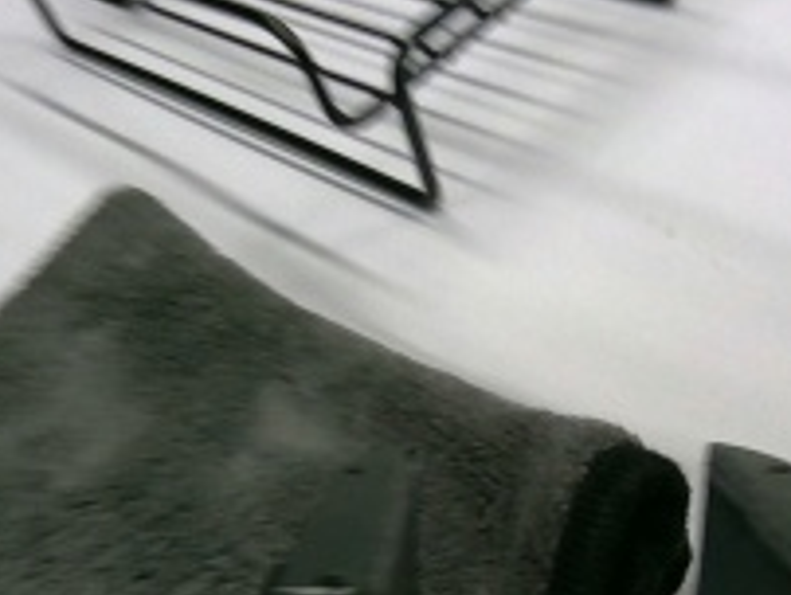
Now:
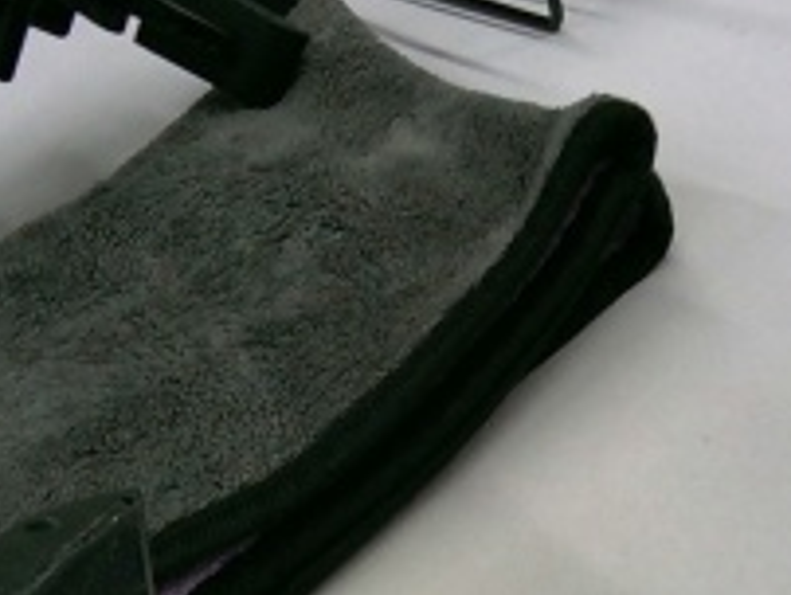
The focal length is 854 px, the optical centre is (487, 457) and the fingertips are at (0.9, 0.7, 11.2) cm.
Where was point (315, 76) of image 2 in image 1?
[135, 324]
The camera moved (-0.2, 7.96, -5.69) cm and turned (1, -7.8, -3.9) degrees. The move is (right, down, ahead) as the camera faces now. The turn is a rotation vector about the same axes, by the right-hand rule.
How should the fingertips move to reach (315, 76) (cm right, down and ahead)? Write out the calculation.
Same point in image 1: (135, 324)
Lens distortion: small
Corrected for the turn = (135, 324) rotated by (-1, 7.8, 3.9) degrees = (274, 326)
Parallax in y = 326 − 76 = 250 px
Pixels from centre = 326 − 457 = -131 px
Depth = (focal length × move down − pixels from centre × move ahead) / parallax = (854 × 7.96 − (-131) × (-5.69)) / 250 = (6797.84 − 745.39) / 250 = 6052.45 / 250 = 24.2 cm
Right of the camera = (x − centre x) × depth / focal length = (315 − 487) × 24.2 / 854 = -4.9 cm
Down from the camera = (y − centre y) × depth / focal length = (76 − 457) × 24.2 / 854 = -10.8 cm
From the fingertips = (right, down, depth) − fingertips = (-4.9, -10.8, 24.2) − (0.9, 0.7, 11.2) = (-5.8, -11.5, 13.0) cm
Is that point where the fingertips would close? no
